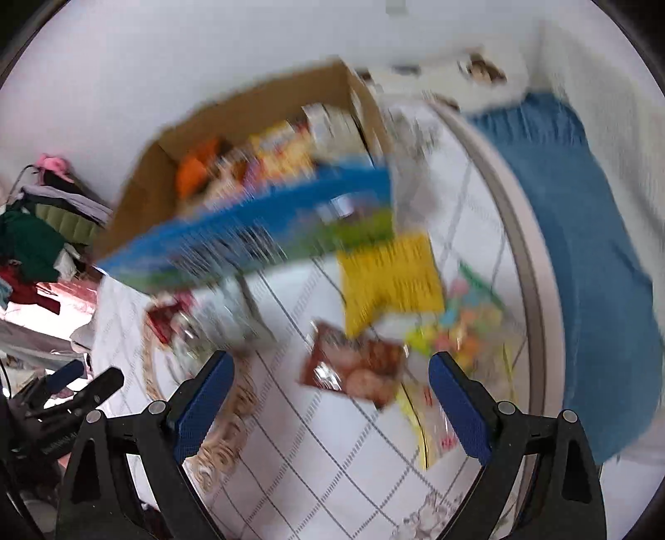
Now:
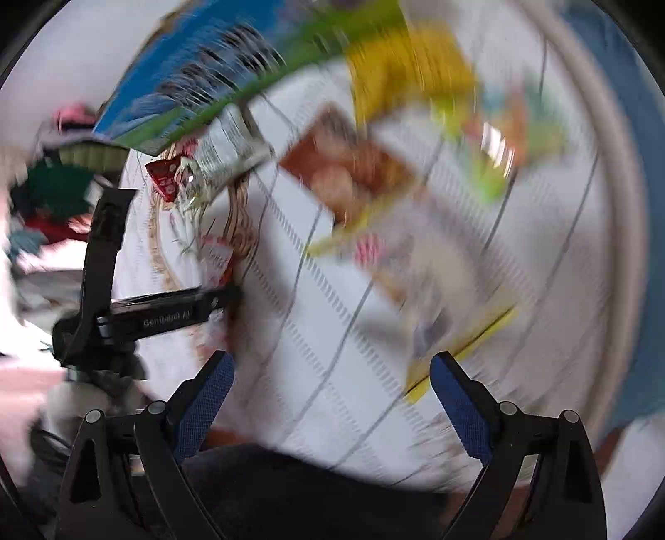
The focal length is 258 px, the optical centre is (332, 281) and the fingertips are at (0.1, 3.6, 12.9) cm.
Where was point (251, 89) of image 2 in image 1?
[251, 268]
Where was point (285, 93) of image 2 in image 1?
[282, 281]
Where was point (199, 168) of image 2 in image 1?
[202, 332]
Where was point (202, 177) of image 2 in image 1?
[206, 343]
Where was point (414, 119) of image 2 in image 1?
[394, 321]
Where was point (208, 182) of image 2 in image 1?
[212, 349]
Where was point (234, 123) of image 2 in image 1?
[238, 302]
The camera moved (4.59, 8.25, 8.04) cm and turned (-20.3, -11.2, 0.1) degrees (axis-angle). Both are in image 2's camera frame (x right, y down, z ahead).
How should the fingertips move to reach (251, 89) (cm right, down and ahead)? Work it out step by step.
Match in image 1: (251, 268)
Lens distortion: too large to triangulate
Estimated depth ≈ 20.0 cm
Right of the camera ≈ -8.3 cm
Down from the camera ≈ -19.9 cm
Offset = (right, down, depth) - fingertips = (-8.3, -19.9, 20.0) - (0.1, 3.6, 12.9) = (-8.4, -23.5, 7.1) cm
If I closed now, would that point be between the fingertips? no
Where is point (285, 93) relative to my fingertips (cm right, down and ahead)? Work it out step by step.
Match in image 1: (282, 281)
Lens distortion: too large to triangulate
Estimated depth ≈ 20.7 cm
Right of the camera ≈ -4.7 cm
Down from the camera ≈ -19.1 cm
Offset = (right, down, depth) - fingertips = (-4.7, -19.1, 20.7) - (0.1, 3.6, 12.9) = (-4.8, -22.7, 7.8) cm
If I closed now, would that point be between the fingertips? no
